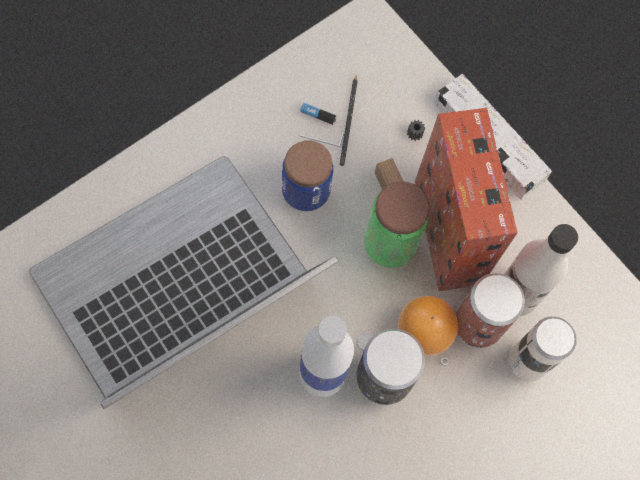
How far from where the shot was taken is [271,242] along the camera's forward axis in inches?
52.29

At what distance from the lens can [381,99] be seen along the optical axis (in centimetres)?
142.0

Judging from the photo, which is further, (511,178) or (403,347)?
(511,178)

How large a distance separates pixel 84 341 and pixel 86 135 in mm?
1212

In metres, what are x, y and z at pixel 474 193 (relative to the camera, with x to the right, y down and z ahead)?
(0.179, -0.054, 1.154)

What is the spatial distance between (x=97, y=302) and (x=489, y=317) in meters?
0.50

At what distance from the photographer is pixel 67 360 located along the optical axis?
1.27m

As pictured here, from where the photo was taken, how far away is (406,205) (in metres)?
1.22

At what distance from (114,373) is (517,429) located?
51.6 centimetres

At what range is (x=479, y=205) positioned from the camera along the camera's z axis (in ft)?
3.77

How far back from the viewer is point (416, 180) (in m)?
1.37

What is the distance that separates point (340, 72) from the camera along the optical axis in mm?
1431

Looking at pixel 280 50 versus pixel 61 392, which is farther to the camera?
pixel 280 50

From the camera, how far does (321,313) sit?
131.1 centimetres

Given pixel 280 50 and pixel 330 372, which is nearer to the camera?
pixel 330 372

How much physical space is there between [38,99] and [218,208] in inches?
49.03

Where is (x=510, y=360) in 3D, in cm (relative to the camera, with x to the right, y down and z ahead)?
(24.5, 15.5, 128.6)
